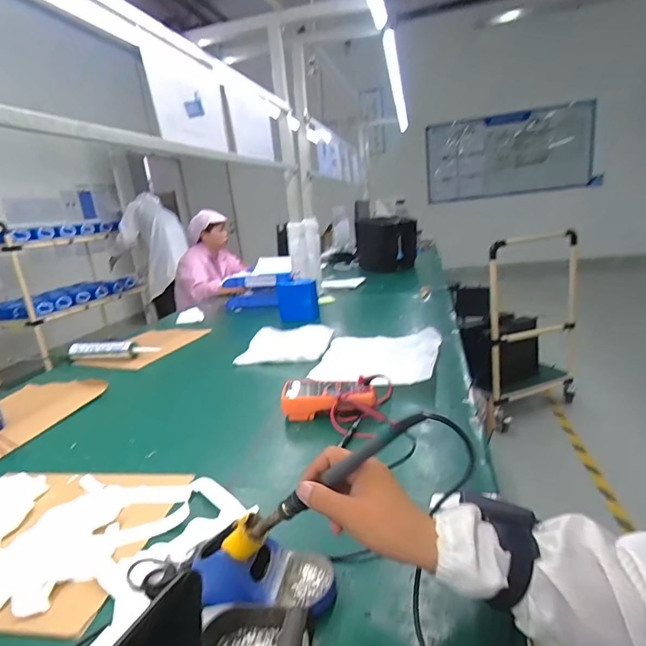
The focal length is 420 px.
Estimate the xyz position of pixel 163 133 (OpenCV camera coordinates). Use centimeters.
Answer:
(-30.5, -36.0, 80.8)

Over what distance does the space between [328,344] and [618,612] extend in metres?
0.873

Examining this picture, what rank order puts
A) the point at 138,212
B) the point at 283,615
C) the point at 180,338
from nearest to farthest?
the point at 283,615 < the point at 180,338 < the point at 138,212

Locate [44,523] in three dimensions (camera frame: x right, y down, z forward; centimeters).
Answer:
(-37.5, 27.0, 55.9)

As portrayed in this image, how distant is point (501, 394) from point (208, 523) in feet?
5.380

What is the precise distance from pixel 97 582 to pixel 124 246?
7.886 feet

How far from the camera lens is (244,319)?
161.4 cm

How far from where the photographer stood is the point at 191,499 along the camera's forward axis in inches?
23.67

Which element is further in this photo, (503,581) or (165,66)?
(165,66)

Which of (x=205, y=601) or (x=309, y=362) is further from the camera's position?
(x=309, y=362)

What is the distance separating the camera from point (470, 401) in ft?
2.710

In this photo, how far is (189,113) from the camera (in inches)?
34.72

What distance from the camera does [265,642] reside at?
393 mm

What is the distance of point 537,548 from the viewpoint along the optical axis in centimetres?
37.6

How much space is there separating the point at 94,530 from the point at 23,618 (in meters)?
0.122

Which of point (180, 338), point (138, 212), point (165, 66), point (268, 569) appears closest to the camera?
point (268, 569)

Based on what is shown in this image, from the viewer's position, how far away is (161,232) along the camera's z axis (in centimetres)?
256.5

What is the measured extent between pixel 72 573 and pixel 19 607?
0.178ft

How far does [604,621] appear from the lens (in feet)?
1.110

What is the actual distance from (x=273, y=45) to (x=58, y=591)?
1421 millimetres

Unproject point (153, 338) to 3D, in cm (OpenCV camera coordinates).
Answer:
(-54.5, 5.2, 135.3)

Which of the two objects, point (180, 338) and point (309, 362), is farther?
point (180, 338)

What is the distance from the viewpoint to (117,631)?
42.5cm
